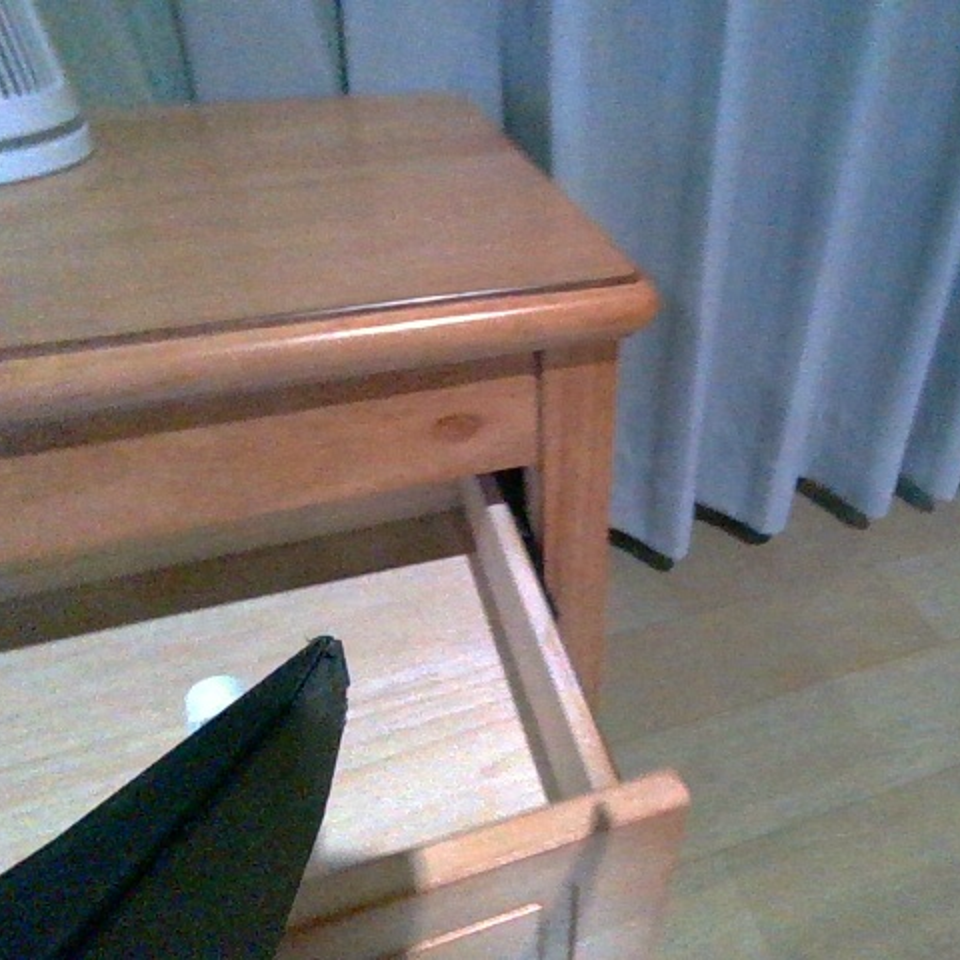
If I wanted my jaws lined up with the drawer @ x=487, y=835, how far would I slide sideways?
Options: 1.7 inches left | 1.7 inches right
1.7 inches left
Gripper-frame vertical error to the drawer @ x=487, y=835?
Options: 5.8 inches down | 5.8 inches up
5.8 inches down
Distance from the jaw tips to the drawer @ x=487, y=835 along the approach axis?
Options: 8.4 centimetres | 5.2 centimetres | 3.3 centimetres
8.4 centimetres
